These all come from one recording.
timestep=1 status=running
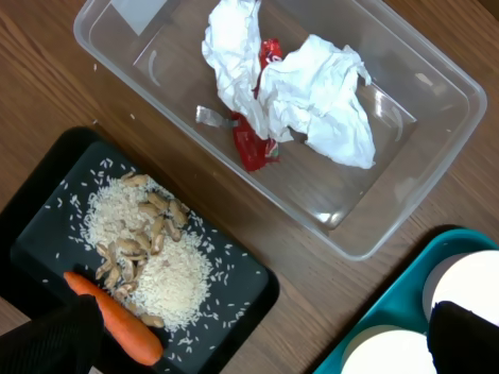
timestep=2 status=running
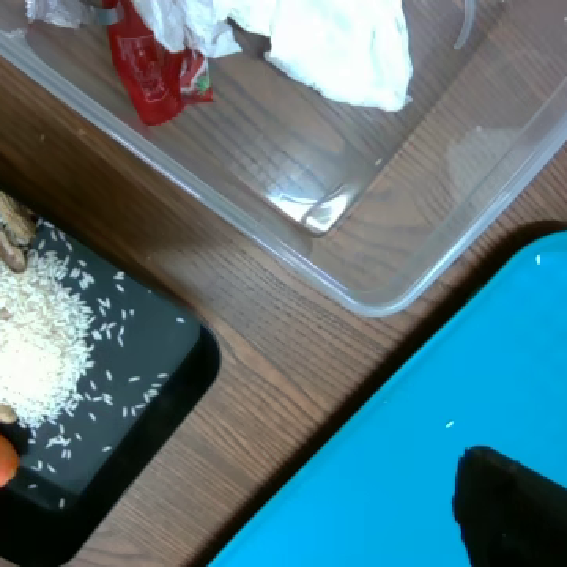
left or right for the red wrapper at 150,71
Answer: left
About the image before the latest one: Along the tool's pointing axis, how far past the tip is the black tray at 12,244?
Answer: 237 millimeters
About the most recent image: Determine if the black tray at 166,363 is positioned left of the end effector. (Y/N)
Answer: Y
